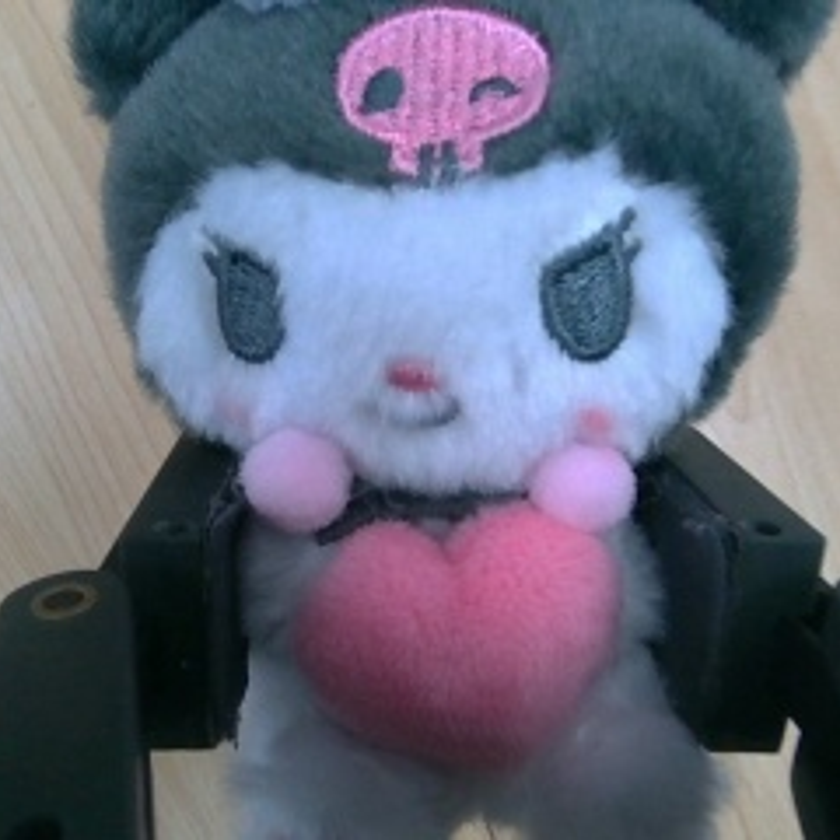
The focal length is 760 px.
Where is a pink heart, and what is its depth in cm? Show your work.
Location: (456, 631)
Endpoints: (333, 564), (583, 690)
Span in the image = sqrt((583 - 333)^2 + (690 - 564)^2) = 280 px
Physical span ≈ 2.7 cm
Depth = focal length * physical span / span in the image = 760 * 2.7 / 280 = 7.3 cm
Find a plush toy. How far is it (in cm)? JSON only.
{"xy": [453, 197], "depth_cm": 6.8}
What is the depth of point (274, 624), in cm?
8.1
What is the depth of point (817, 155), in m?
0.258
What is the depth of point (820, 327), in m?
0.261
